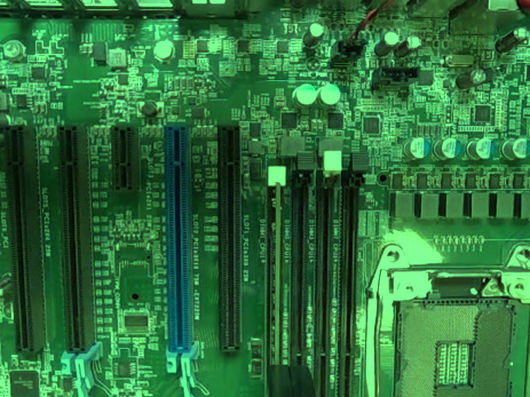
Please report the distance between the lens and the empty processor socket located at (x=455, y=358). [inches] 7.7
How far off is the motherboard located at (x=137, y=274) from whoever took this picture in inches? 7.3
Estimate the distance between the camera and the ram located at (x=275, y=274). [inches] 7.4
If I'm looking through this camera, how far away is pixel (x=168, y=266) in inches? 7.0
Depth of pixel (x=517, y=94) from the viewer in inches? 7.5
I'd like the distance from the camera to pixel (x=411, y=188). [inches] 7.5
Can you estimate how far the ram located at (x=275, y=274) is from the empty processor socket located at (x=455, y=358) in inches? 3.5
